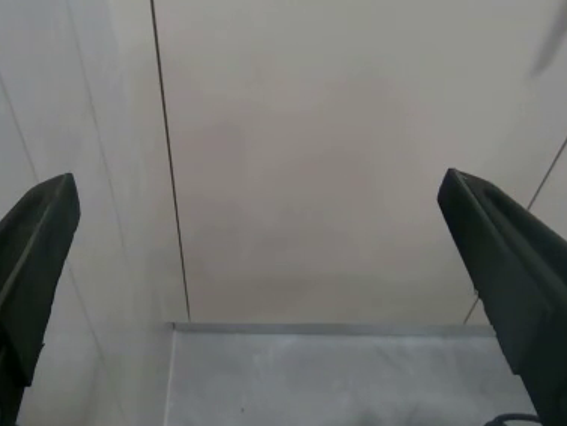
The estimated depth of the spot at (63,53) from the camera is 0.270 m.
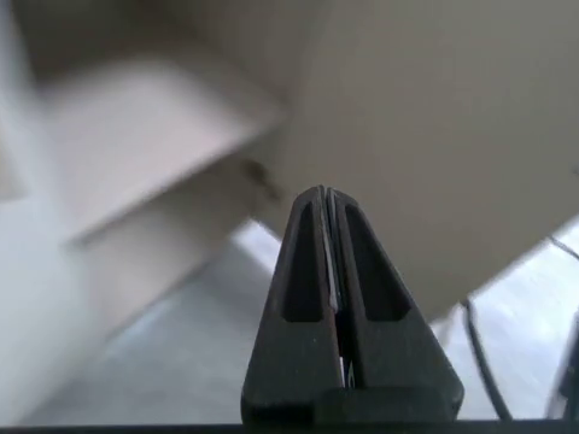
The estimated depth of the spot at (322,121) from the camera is 0.587 m.
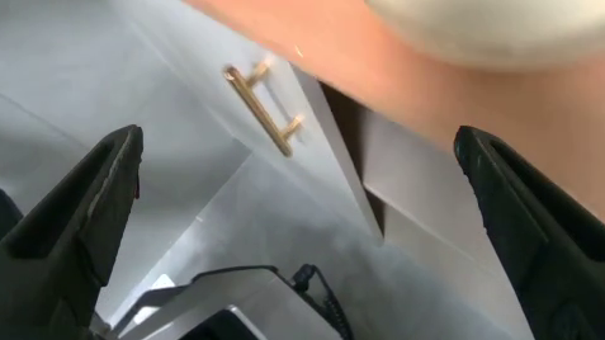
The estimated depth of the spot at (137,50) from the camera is 0.664 m.
